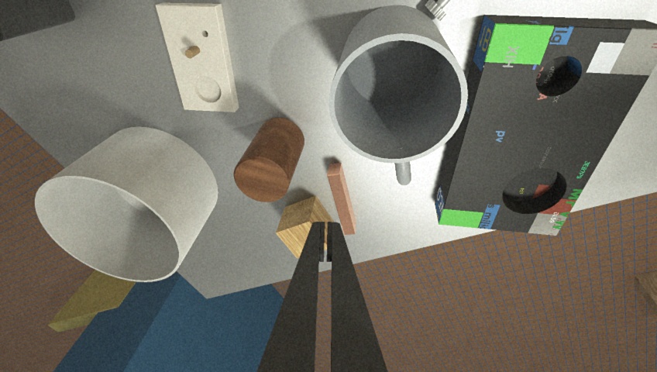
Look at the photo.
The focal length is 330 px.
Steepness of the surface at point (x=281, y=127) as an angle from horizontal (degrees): 90°
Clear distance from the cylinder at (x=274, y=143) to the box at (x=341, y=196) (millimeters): 28 mm
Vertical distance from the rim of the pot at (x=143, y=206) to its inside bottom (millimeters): 77 mm
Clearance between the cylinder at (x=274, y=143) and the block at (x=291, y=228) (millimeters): 47 mm
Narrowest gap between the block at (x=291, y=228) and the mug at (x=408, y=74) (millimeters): 94 mm
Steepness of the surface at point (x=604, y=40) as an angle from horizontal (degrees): 0°
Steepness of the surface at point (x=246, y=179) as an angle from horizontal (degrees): 0°
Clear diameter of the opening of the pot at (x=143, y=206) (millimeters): 116 mm
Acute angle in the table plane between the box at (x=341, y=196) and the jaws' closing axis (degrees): 75°
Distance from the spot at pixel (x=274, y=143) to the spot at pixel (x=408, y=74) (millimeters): 111 mm
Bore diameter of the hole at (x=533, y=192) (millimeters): 45 mm
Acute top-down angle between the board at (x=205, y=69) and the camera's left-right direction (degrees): 90°
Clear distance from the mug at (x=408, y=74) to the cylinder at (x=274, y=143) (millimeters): 56 mm
